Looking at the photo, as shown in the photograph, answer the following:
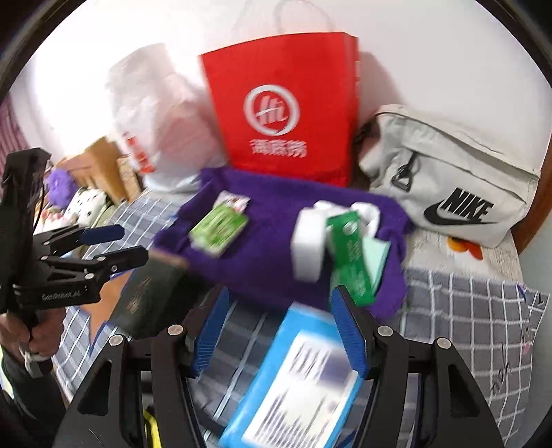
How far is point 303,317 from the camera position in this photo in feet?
0.59

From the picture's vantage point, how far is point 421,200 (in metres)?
0.26

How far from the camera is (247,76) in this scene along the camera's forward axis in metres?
0.24

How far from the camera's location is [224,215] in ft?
1.01

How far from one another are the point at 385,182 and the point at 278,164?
18.0 cm

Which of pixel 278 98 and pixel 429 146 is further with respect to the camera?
pixel 278 98

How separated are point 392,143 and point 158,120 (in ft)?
1.24

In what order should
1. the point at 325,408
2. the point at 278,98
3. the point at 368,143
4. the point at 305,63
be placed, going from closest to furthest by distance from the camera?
the point at 325,408 < the point at 305,63 < the point at 278,98 < the point at 368,143

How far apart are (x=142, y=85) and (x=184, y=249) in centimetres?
29.5

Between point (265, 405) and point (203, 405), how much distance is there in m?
0.10

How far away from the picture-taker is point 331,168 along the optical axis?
1.040 feet

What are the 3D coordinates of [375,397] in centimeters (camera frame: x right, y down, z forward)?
(2.7, 4.6, 4.3)

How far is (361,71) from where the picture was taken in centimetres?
26.7

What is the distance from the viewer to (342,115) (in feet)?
0.81

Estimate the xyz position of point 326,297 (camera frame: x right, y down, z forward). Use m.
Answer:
(0.056, 0.076, 0.246)

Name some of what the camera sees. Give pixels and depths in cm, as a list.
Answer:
- blue box [297,383]: 14.3 cm
- grey bag [455,179]: 21.4 cm
- green sachet [350,255]: 25.2 cm

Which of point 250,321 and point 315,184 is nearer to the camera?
point 250,321

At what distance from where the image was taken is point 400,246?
24.6 cm
